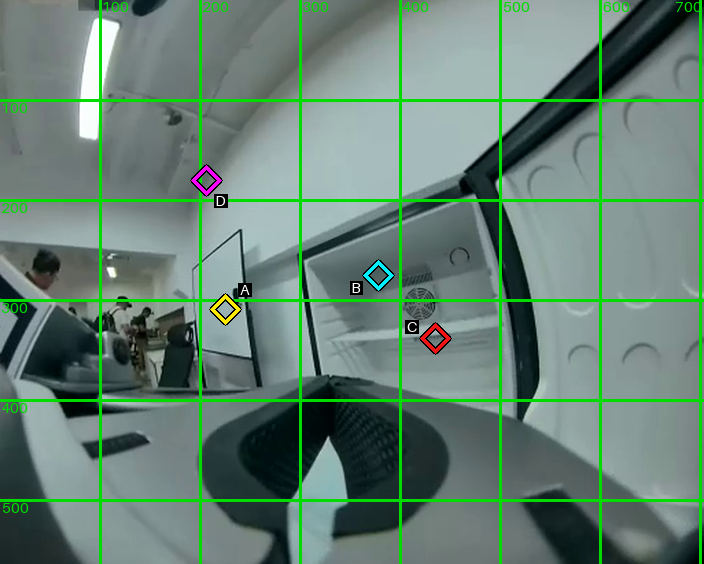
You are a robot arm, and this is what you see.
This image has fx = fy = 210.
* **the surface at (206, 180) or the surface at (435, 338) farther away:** surface at (206, 180)
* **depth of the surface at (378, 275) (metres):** 0.6
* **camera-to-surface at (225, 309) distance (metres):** 1.4
